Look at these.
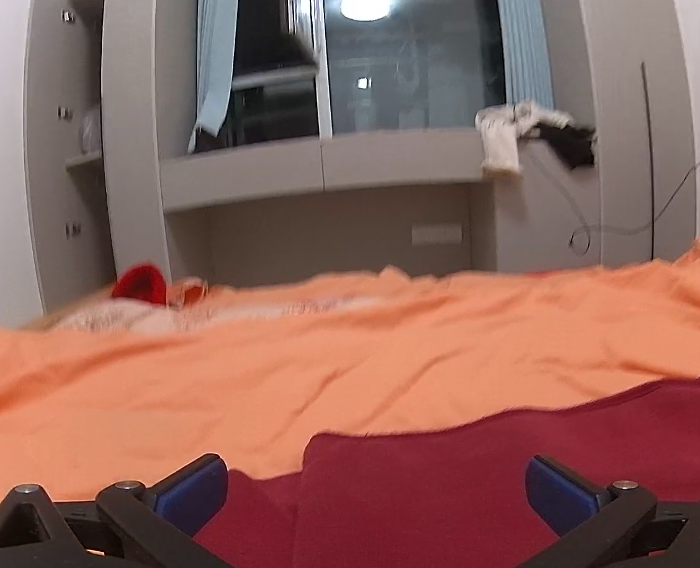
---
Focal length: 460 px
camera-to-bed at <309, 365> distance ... 0.47 m
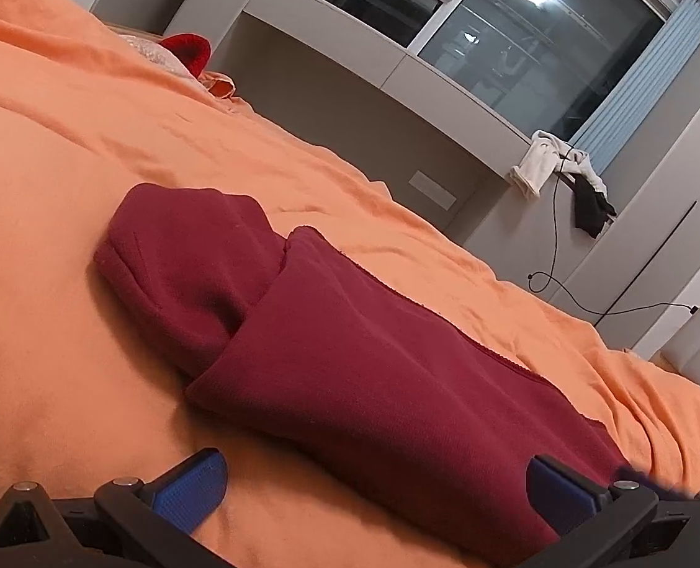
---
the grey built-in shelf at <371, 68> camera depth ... 1.71 m
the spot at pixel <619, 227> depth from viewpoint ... 1.79 m
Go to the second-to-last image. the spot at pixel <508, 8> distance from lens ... 1.99 m
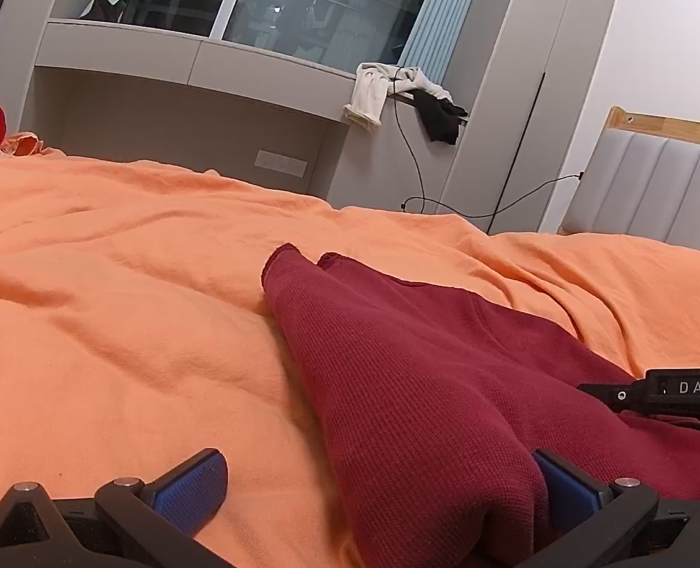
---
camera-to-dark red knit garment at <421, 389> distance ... 0.14 m
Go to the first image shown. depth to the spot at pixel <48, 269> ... 1.70 m
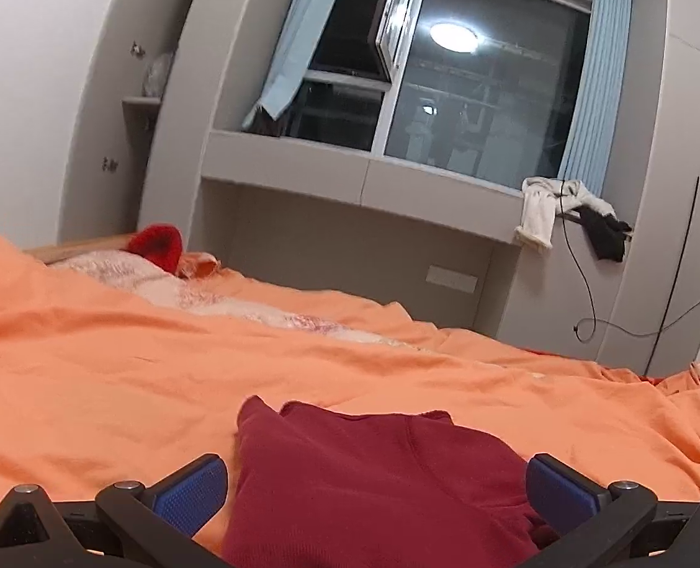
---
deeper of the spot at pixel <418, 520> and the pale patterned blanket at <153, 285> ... the pale patterned blanket at <153, 285>
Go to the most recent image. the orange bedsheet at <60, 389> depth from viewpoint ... 0.35 m
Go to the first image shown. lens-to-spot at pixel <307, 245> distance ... 2.35 m
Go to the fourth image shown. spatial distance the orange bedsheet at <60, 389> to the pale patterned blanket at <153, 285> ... 0.59 m
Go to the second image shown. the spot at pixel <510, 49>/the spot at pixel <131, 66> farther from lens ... the spot at pixel <510, 49>
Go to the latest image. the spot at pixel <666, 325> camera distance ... 1.69 m
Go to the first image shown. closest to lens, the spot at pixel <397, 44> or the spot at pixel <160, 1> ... the spot at pixel <160, 1>
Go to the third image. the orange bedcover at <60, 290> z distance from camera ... 0.22 m
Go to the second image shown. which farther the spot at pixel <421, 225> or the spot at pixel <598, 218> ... the spot at pixel <598, 218>
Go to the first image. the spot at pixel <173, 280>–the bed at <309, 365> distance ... 1.56 m
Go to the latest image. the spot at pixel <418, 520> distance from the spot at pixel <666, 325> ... 1.98 m
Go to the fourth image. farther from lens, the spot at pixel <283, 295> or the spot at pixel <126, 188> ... the spot at pixel <126, 188>
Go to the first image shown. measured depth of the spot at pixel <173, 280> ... 1.86 m
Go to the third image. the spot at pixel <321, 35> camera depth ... 2.36 m
